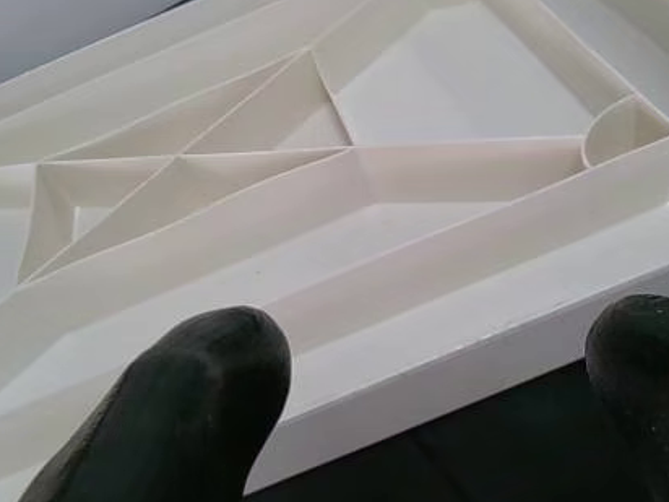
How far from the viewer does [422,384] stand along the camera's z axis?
0.178 m

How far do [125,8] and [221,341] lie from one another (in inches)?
17.02

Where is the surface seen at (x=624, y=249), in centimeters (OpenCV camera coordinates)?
(8.7, 0.0, 19.1)

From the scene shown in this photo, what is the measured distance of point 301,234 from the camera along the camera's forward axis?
24.4cm

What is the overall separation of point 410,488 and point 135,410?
0.132 meters

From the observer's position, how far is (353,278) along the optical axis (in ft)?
0.660

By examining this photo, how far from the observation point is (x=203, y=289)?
0.245 meters

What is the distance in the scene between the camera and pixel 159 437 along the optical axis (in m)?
0.066

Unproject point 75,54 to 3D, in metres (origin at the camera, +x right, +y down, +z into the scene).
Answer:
(-0.148, -0.112, 0.396)

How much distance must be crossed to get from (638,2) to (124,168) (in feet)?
0.732

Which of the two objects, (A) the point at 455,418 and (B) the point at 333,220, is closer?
(A) the point at 455,418

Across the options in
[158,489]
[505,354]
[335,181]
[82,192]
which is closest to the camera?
[158,489]

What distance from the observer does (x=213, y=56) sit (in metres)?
0.354

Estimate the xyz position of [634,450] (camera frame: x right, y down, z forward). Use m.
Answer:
(0.040, 0.027, 0.083)

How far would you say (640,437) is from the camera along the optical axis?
0.081 meters

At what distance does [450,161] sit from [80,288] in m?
0.140

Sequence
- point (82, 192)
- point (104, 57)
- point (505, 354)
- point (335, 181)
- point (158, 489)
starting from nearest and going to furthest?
point (158, 489), point (505, 354), point (335, 181), point (82, 192), point (104, 57)

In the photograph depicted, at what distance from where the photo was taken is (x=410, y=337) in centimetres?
20.1

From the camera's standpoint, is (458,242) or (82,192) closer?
(458,242)

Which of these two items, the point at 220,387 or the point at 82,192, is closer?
the point at 220,387

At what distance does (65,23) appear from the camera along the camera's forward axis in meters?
0.448

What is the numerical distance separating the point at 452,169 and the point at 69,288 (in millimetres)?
143

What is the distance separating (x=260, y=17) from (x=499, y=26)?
0.414ft
